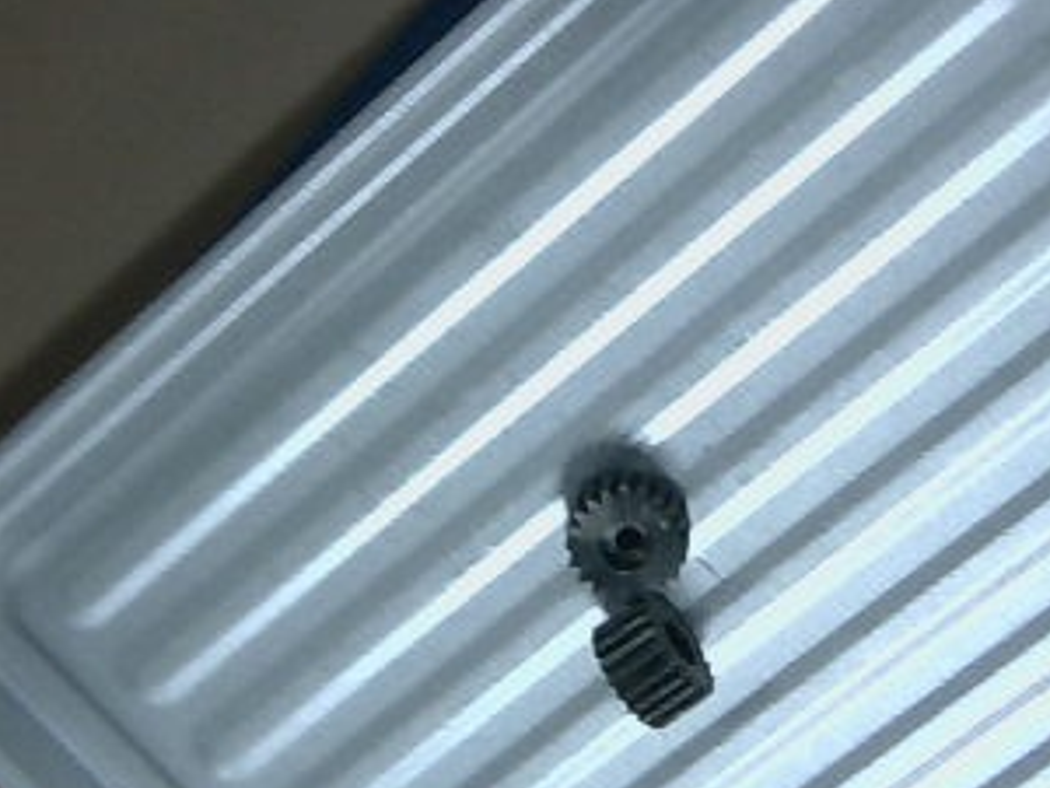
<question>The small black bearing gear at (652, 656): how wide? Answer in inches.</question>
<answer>approximately 0.7 in</answer>
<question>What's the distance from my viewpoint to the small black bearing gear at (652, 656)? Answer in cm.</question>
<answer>approximately 27.7 cm</answer>
